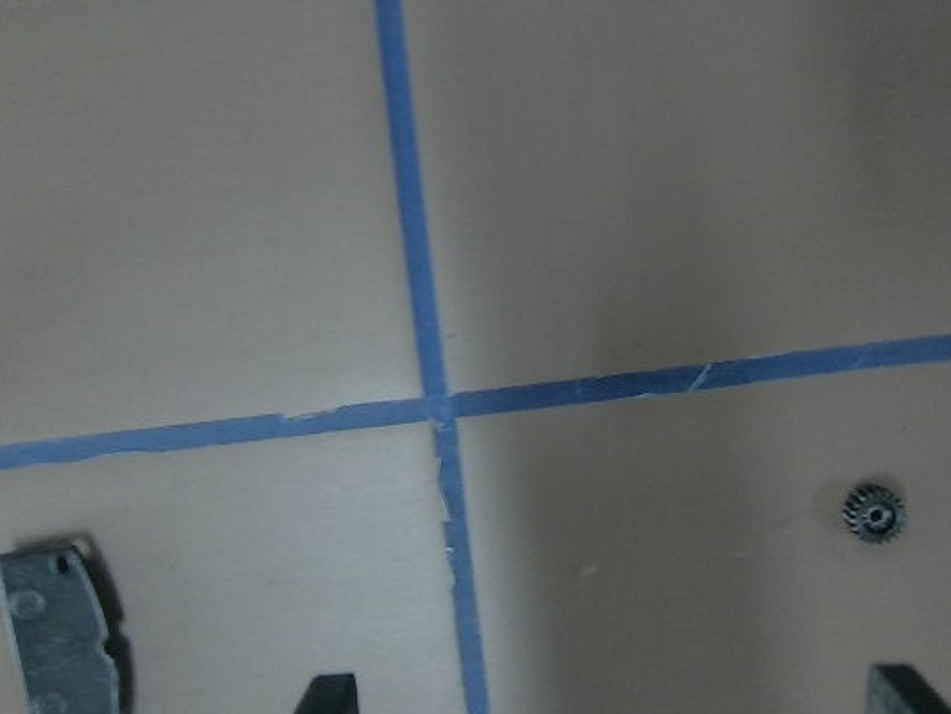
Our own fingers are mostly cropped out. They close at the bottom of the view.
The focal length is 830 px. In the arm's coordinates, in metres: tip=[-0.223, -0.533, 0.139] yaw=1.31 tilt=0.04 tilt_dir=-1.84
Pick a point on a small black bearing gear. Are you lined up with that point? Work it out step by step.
Small black bearing gear: pixel (872, 508)
Spot straight below the gripper: (592, 485)
Offset right in the picture ≈ 0.111 m
Offset up in the picture ≈ -0.011 m
Picture right, in the arm's axes = (cos(yaw), sin(yaw)) = (cos(1.31), sin(1.31)) = (0.258, 0.966)
Picture up, in the arm's axes = (-sin(yaw), cos(yaw)) = (-0.966, 0.258)
Move = offset right × picture right + offset up × picture up = 0.111 × (0.258, 0.966) + (-0.011) × (-0.966, 0.258) = (0.039, 0.104) m
Target = tip + move = (-0.223, -0.533) + (0.039, 0.104) = (-0.184, -0.429) m
Distance to move = √(0.039² + 0.104²) = 0.111 m
Lined up (within 0.02 m)? 0.111 ≥ 0.02, so no
